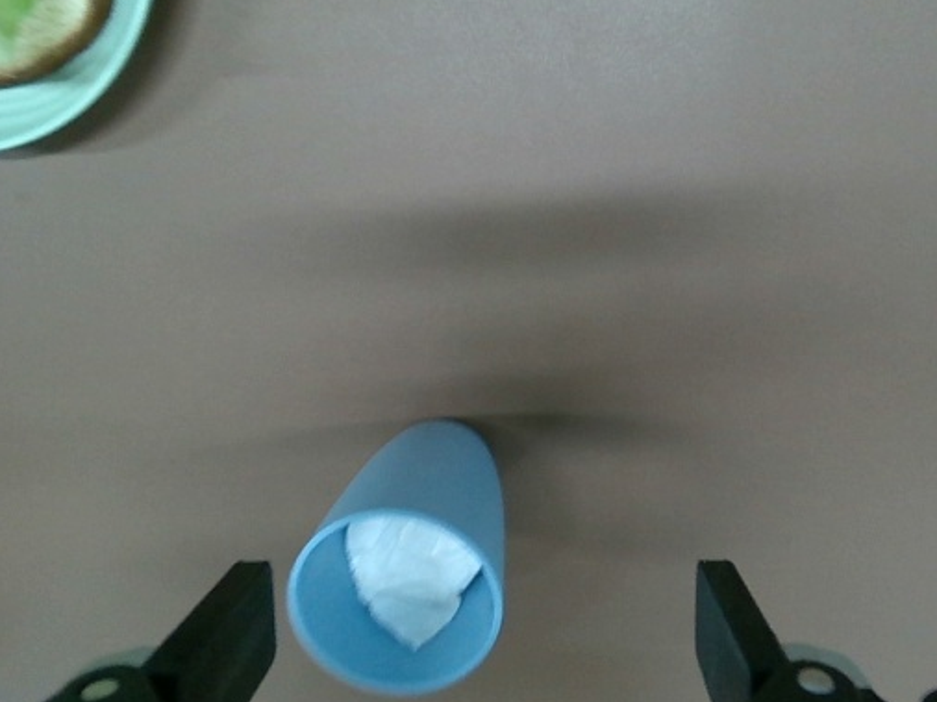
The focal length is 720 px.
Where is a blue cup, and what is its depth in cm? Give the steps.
Position in the image: (434, 473)
Opposite edges: (340, 677), (493, 463)
Size in the image = sqrt((493 - 340)^2 + (677 - 463)^2) = 263 px
Real size: about 10.6 cm
Depth = focal length * real size / size in the image = 720 * 10.6 / 263 = 29.0 cm
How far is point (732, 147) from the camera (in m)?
0.312
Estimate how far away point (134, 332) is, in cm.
34.7
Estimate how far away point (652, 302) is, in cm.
33.3
